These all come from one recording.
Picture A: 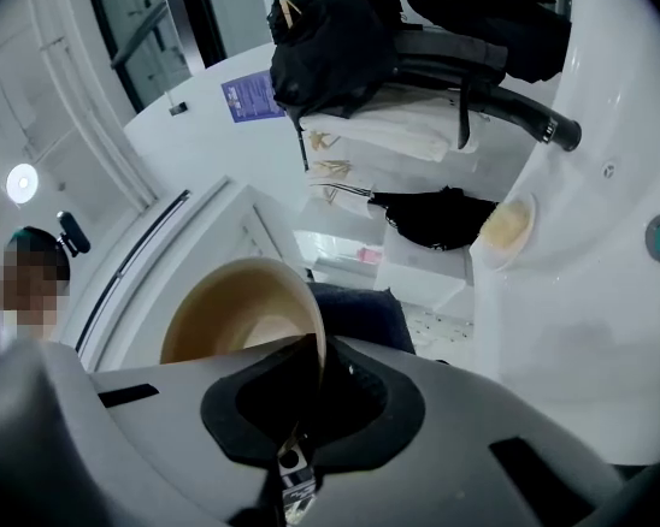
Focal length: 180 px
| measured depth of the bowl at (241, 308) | 137 mm |
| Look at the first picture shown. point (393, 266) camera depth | 1033 mm |
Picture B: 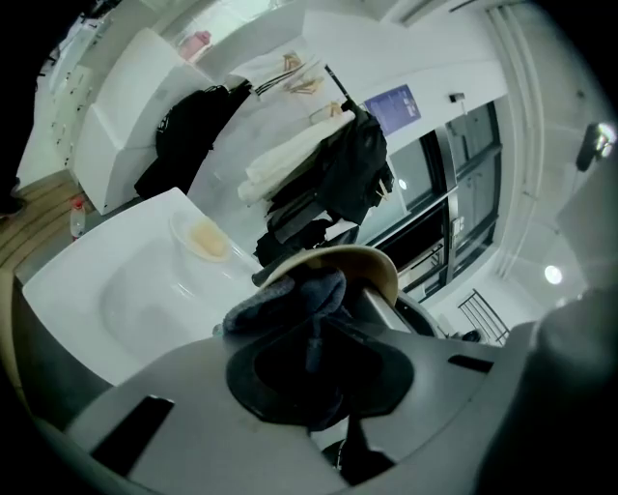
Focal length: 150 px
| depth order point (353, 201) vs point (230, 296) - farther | point (353, 201) |
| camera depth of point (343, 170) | 621 mm |
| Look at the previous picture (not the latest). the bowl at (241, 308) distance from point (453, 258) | 1149 mm |
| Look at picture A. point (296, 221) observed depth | 1310 mm |
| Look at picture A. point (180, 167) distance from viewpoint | 1635 mm |
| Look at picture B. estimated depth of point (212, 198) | 968 mm |
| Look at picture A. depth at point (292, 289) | 119 mm |
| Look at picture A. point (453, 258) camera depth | 965 mm |
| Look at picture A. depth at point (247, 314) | 138 mm |
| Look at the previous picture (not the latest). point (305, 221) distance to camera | 1300 mm |
